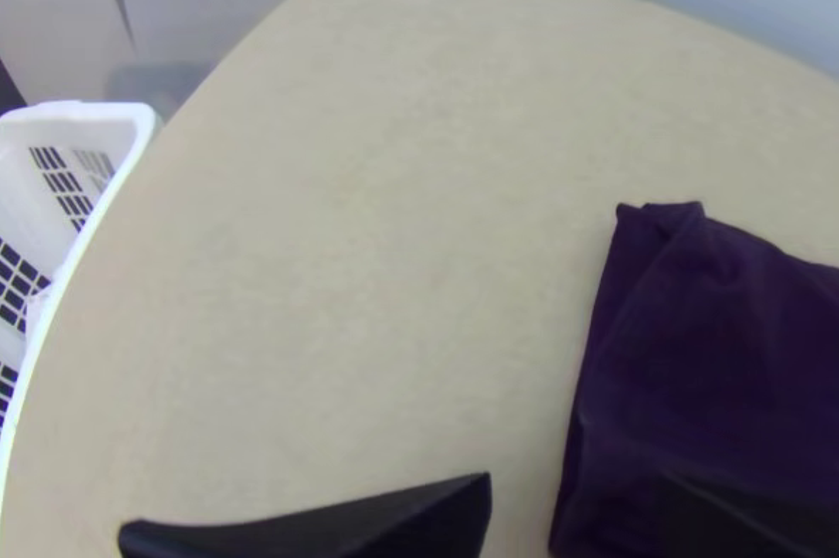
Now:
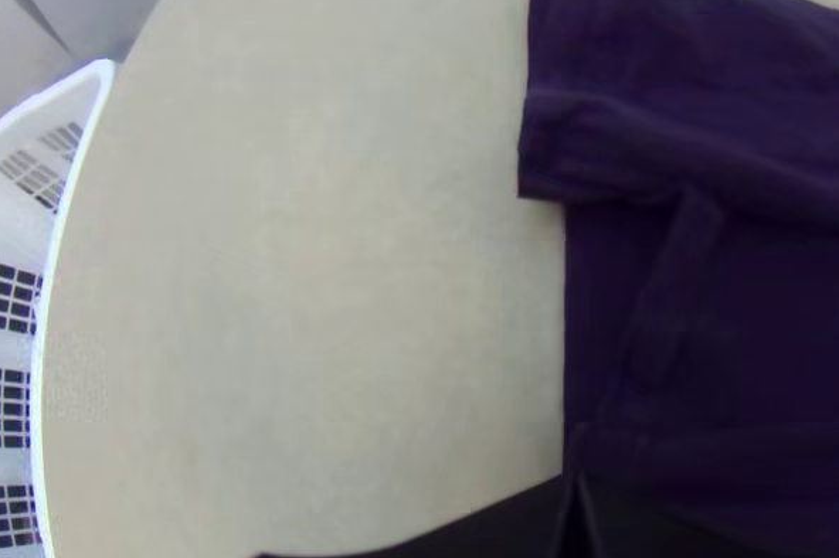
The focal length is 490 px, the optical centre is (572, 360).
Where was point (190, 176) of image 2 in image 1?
[197, 332]
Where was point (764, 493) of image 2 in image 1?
out of view
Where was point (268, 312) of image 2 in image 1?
hidden
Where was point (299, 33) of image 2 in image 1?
[345, 199]
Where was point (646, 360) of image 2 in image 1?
out of view
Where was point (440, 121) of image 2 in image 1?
[475, 386]
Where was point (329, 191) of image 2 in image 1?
[342, 431]
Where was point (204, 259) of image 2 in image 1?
[197, 444]
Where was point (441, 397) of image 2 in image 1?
out of view
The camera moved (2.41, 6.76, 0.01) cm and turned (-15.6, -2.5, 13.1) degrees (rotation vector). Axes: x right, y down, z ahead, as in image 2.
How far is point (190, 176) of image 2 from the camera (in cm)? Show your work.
Same point in image 1: (197, 332)
Lens distortion: too large to triangulate
Estimated depth ~ 17.1 cm
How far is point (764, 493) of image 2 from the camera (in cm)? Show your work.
Same point in image 1: out of view, so can't triangulate
Estimated depth ~ 17.8 cm
